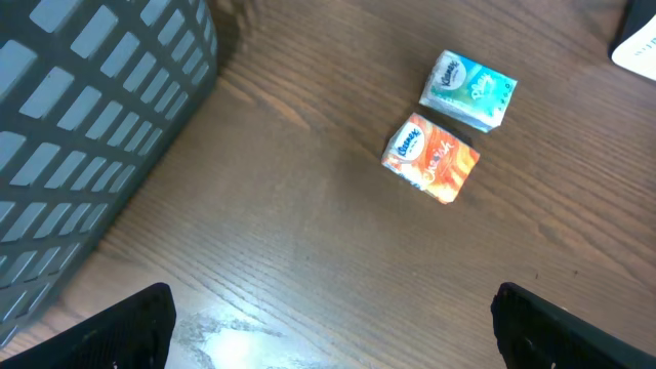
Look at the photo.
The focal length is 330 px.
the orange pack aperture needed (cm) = 7.4
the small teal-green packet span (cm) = 7.5
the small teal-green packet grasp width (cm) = 5.3
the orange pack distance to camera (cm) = 29.8
